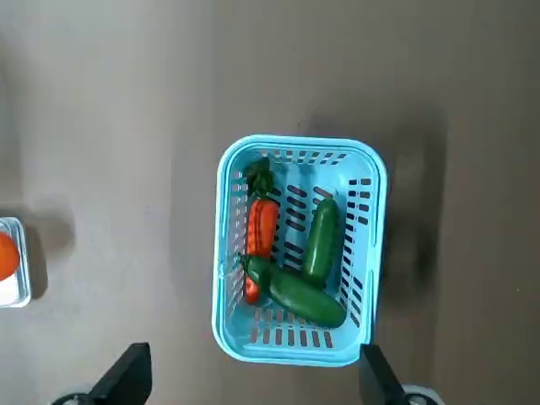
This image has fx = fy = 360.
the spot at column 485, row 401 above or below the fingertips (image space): Below.
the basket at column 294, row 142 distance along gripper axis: 27 cm.
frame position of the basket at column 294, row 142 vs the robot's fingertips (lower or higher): Higher.
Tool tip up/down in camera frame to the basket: Up.
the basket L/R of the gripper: Right.
